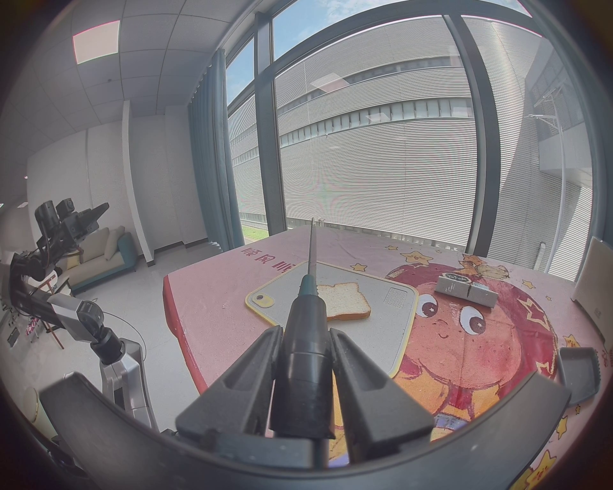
- What distance is the spot at (403,268) from the camera at (m)? Round it. Tell me briefly.
- The spot at (403,268) has a depth from the camera of 0.33 m.
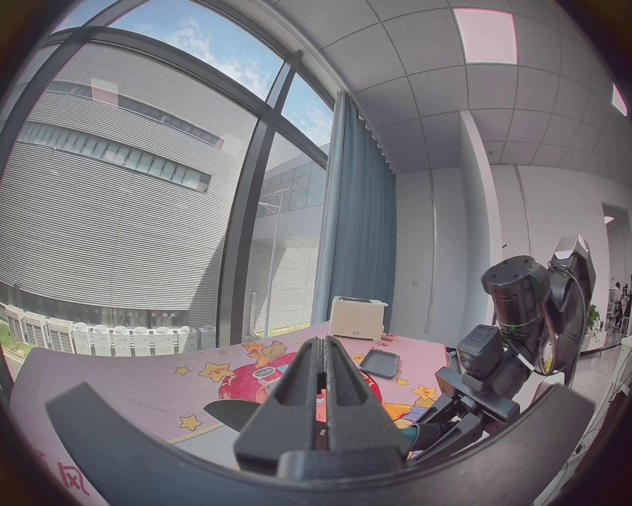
- What distance is the small dark plate at (380,362) from the camera at (m)? Round it. Tell me briefly.
- The small dark plate at (380,362) has a depth from the camera of 0.45 m.
